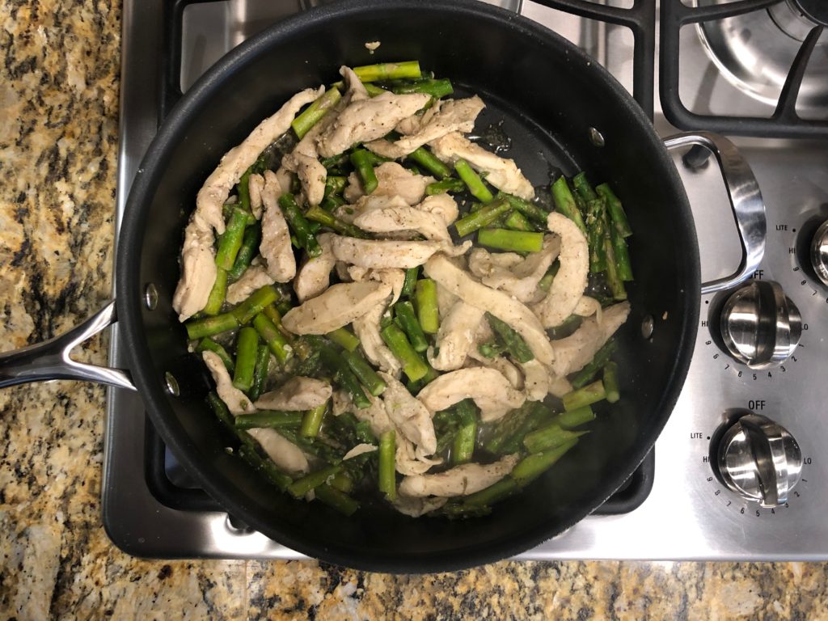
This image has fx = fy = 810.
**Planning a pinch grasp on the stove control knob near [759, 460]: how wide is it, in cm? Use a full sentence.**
To fit around the stove control knob near [759, 460], the fingers should spread 4.8 cm.

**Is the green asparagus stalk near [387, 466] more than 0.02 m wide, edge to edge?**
No

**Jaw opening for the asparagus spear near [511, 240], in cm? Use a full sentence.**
The width of the asparagus spear near [511, 240] is 1.2 cm.

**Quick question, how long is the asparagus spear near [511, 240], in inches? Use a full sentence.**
Based on the photo, the length of the asparagus spear near [511, 240] is estimated at 1.6 in.

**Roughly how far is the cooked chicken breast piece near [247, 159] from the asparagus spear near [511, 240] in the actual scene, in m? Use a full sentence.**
Taking depth into account, the cooked chicken breast piece near [247, 159] and the asparagus spear near [511, 240] are 0.170 m apart.

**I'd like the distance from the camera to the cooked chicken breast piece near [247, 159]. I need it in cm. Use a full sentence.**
The cooked chicken breast piece near [247, 159] is at a depth of 48.9 cm.

